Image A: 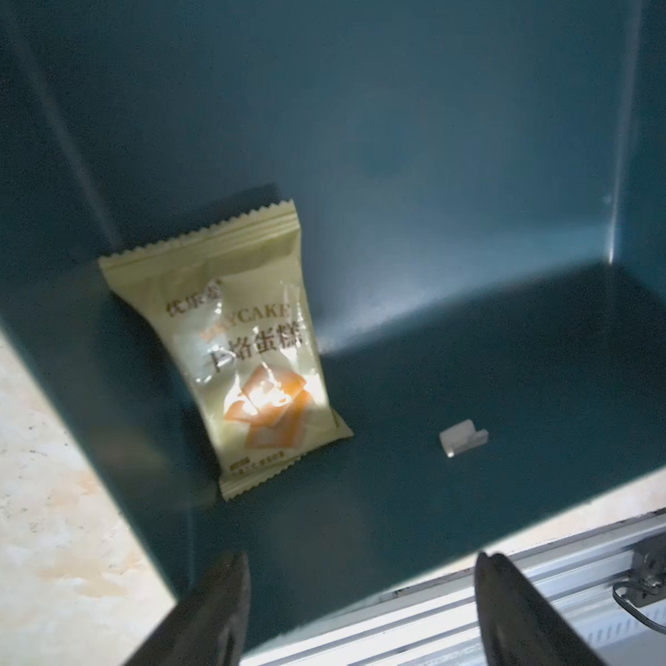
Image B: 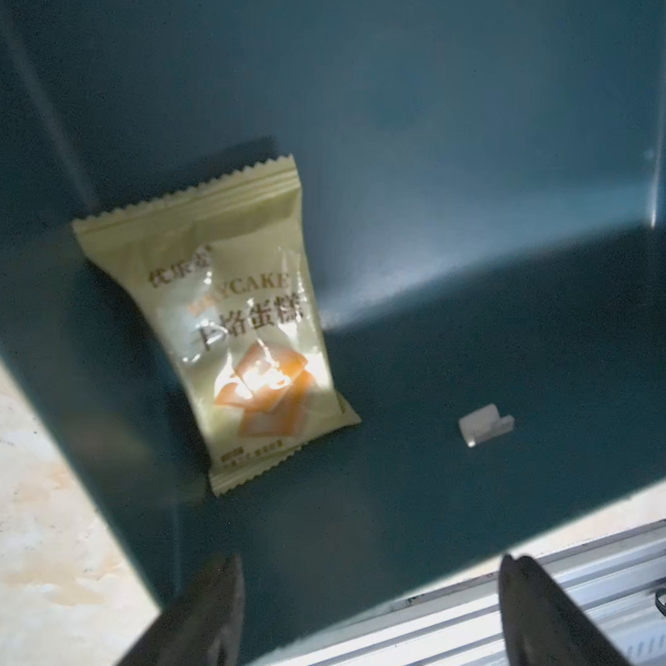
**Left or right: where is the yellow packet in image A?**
left

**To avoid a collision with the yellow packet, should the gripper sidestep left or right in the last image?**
right

